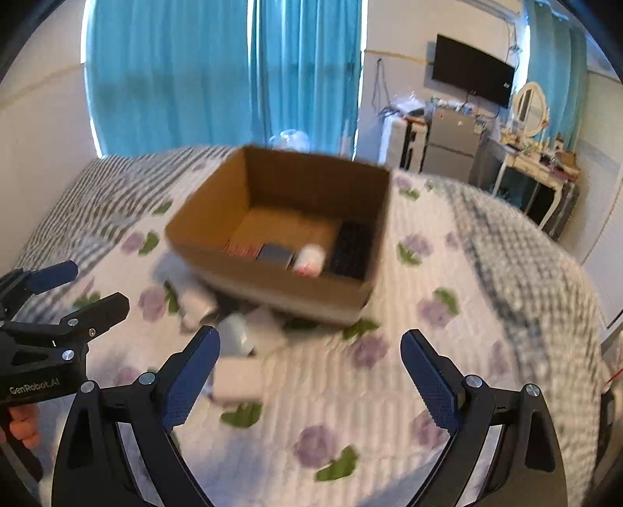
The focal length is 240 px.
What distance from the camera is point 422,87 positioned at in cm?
137.7

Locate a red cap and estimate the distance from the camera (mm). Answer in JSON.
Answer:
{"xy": [310, 257], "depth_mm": 291}

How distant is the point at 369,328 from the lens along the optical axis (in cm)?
26.1

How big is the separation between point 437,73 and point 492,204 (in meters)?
1.642

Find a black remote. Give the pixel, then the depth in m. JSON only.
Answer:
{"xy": [351, 248], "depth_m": 0.320}

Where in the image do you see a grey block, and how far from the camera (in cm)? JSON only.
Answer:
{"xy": [275, 254], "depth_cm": 28.9}

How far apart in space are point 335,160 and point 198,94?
1410mm

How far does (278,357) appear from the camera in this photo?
25.5 cm

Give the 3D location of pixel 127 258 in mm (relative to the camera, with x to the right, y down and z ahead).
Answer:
(-263, -5, 272)

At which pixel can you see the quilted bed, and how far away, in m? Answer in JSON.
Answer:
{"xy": [389, 382], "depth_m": 0.212}

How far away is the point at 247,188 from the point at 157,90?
113.5cm

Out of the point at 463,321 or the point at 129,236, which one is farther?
the point at 129,236

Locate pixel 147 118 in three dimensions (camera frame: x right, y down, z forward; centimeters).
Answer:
(-84.1, -73.8, 85.5)

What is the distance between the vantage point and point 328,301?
217mm

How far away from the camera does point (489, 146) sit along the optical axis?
1.370m

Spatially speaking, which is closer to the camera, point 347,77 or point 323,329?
point 323,329

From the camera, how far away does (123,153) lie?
81.6 centimetres

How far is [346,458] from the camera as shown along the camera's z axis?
16.9 cm

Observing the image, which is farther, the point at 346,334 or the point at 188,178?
the point at 188,178

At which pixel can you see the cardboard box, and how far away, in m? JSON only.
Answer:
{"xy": [273, 289], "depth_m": 0.226}

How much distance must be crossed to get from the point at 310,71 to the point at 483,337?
219.8 centimetres

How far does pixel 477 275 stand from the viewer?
29.4 centimetres
